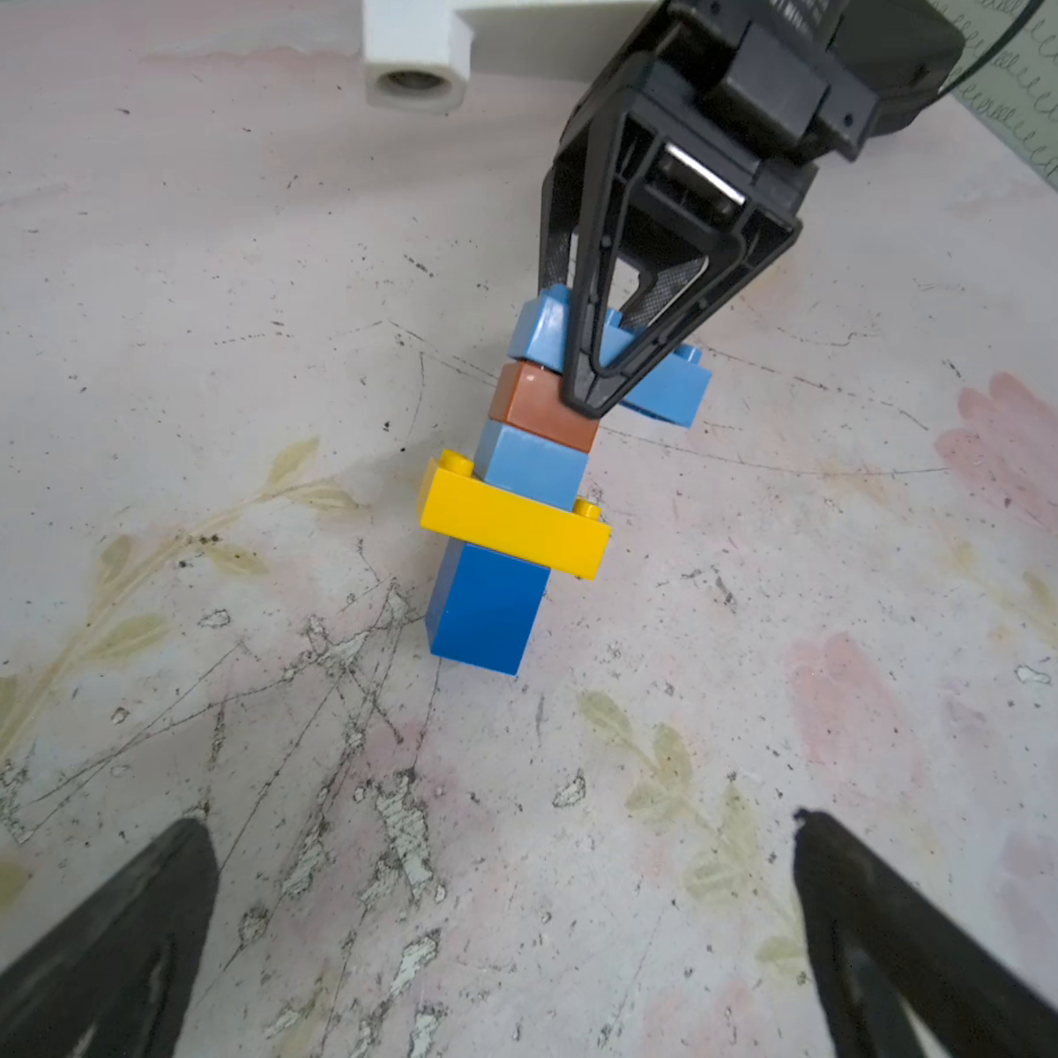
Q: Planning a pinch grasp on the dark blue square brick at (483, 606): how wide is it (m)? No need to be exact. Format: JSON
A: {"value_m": 0.04}
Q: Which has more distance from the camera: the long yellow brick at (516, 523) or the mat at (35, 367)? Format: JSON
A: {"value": "mat"}
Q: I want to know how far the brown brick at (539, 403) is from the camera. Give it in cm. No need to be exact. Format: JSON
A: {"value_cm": 19}
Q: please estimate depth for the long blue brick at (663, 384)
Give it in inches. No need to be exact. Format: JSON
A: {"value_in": 8}
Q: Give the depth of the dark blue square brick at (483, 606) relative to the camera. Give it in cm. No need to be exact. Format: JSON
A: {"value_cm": 20}
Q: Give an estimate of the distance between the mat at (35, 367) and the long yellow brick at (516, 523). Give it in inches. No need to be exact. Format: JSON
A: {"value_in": 9}
